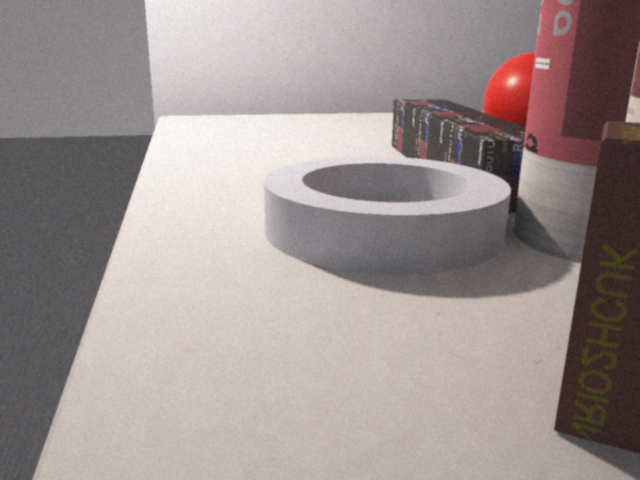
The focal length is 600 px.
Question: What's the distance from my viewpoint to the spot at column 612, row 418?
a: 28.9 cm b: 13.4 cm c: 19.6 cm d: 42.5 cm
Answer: b: 13.4 cm

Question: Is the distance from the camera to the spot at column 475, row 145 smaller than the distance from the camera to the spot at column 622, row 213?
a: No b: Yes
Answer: a: No

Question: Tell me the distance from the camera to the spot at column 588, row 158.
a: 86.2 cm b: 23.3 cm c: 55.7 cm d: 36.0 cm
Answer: b: 23.3 cm

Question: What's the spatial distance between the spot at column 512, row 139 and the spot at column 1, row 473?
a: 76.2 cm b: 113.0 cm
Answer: b: 113.0 cm

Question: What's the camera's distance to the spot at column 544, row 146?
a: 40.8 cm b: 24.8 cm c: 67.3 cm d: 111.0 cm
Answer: b: 24.8 cm

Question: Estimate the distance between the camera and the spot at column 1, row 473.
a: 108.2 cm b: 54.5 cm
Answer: a: 108.2 cm

